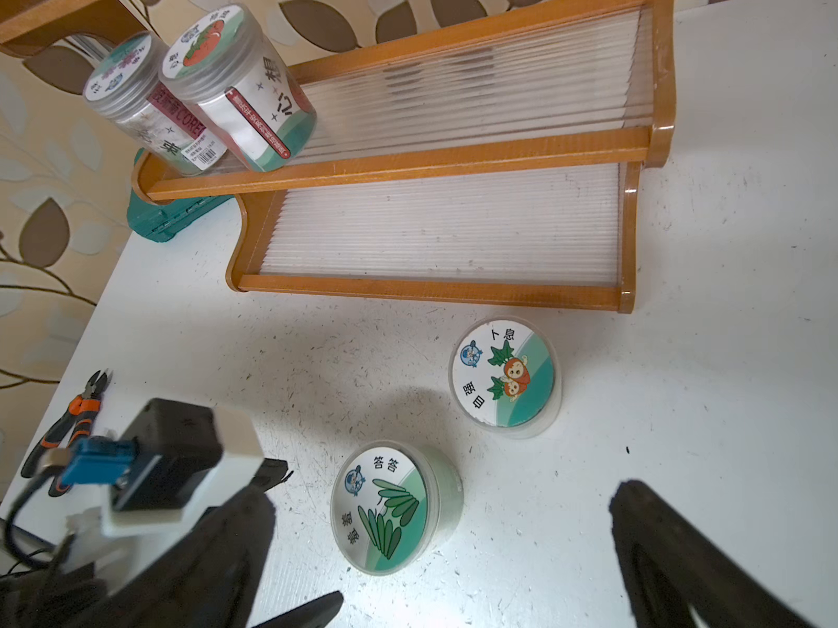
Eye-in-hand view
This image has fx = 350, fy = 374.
The approach depth from the fingertips to the fruit-lidded seed container at pixel [225, 73] is about 23.4 cm.
The gripper's vertical error to the fruit-lidded seed container at pixel [225, 73], expressed in its own frame, is 11.6 cm up.
